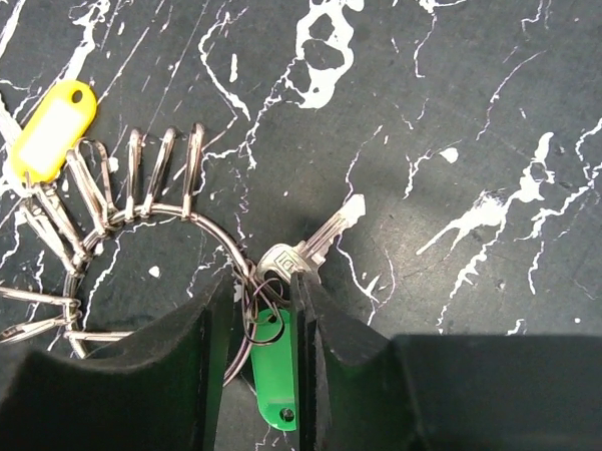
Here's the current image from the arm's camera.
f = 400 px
Prompt: Moving leftward in the image from the yellow-headed key located at column 66, row 110, is the gripper heading away from or toward the silver key located at column 284, row 260?
(A) away from
(B) toward
Response: A

Prompt: If a push sent the silver key located at column 284, row 260 sliding away from the yellow-headed key located at column 66, row 110, which direction would it head from the camera's viewpoint, left or right?
(A) right
(B) left
Response: A

Prompt: If the items were numbered upward starting from the bottom of the picture, which of the yellow-headed key located at column 66, row 110 or the silver key located at column 284, row 260 gets the larger number?
(A) the silver key
(B) the yellow-headed key
Response: B

